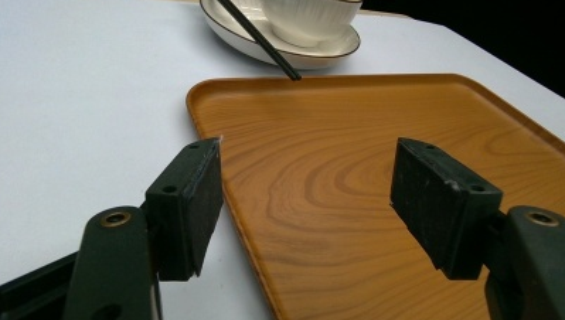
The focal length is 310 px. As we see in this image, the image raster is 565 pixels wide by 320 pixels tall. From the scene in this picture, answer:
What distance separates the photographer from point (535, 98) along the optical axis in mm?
458

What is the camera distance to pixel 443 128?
1.012 ft

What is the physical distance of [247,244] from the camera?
15.2cm

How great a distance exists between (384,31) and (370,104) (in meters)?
0.258

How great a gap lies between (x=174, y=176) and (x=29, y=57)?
0.231 meters

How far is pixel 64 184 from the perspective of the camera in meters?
0.162

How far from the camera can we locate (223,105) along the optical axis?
0.787ft

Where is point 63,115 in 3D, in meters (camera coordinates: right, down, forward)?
(-0.139, -0.028, 0.196)

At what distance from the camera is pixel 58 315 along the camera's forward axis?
0.061 metres

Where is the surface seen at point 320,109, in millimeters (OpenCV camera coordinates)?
(34, -45, 272)

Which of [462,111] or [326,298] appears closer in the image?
[326,298]

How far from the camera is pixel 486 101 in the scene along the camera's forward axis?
1.284 feet

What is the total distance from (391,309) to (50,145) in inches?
8.23

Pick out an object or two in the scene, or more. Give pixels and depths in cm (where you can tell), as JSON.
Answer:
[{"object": "white bowl", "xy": [313, 12], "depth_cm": 29.6}, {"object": "black chopstick", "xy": [254, 34], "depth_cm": 28.0}, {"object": "bare wooden tray", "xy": [356, 166], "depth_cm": 23.0}, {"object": "white plate", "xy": [309, 54]}]

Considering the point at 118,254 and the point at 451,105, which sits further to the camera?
the point at 451,105

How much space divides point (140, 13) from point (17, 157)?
0.224 m

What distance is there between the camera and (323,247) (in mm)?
173

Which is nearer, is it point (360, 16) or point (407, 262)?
point (407, 262)
